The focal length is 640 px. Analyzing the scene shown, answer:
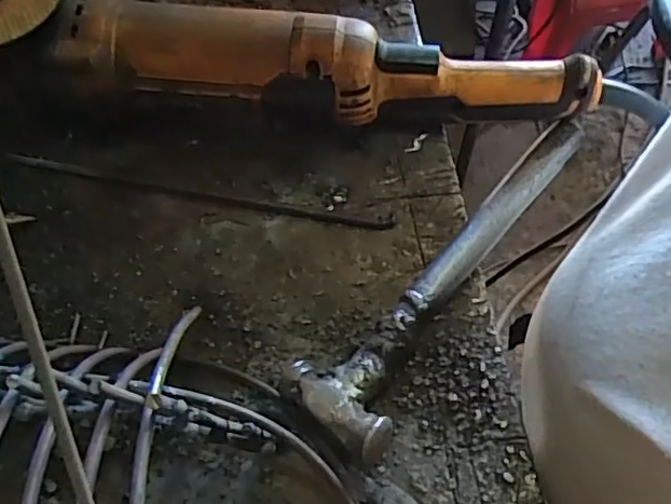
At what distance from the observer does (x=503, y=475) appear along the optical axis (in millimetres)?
317

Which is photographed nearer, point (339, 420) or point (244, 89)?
point (339, 420)

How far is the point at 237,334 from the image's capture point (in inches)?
14.26

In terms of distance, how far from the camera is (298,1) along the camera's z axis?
18.34 inches

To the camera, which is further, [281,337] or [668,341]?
[281,337]

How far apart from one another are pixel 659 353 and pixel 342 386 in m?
0.145

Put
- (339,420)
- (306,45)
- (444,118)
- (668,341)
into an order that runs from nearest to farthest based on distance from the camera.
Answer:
(668,341)
(339,420)
(306,45)
(444,118)

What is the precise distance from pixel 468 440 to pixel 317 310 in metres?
0.109

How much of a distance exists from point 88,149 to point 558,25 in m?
1.238

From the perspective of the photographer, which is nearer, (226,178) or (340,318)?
(340,318)

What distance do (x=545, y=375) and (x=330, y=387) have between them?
10.7cm

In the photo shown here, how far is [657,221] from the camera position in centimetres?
26.3

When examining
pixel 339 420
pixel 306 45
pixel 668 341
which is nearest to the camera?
pixel 668 341

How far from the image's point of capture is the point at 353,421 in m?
0.307

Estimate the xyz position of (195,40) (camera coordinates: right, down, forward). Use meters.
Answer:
(-0.079, -0.119, 0.366)

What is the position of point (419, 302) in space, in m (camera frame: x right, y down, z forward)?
(0.044, 0.027, 0.337)

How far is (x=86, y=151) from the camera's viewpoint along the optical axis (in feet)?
1.360

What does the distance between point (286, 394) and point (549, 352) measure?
0.134 m

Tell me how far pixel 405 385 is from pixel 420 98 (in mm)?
169

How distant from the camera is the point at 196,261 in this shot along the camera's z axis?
0.385m

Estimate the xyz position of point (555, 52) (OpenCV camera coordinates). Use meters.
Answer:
(0.487, -0.442, 1.441)

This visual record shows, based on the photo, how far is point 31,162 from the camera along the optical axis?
414 mm

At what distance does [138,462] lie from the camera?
23.7 centimetres
